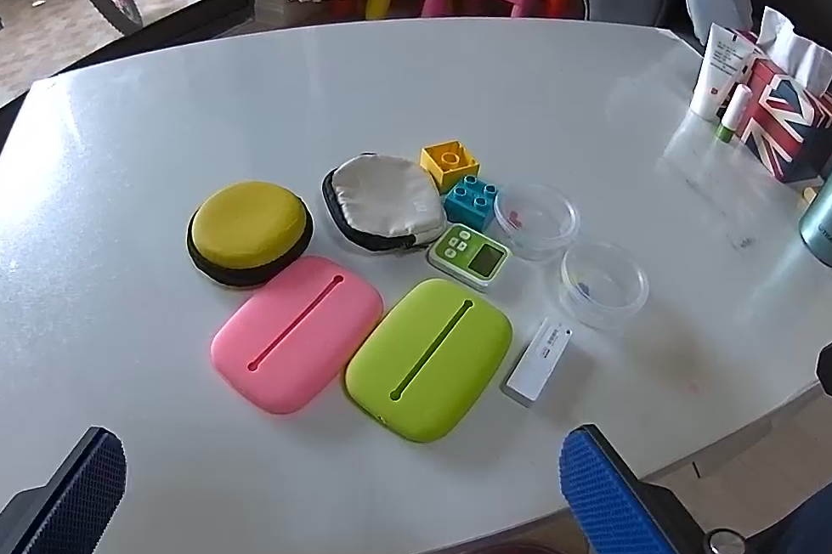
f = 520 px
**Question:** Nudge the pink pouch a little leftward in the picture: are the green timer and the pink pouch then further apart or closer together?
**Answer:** further apart

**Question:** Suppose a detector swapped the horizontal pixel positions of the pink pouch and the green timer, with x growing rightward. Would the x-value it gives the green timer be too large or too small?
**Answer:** too small

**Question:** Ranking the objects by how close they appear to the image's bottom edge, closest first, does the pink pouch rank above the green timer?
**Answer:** yes

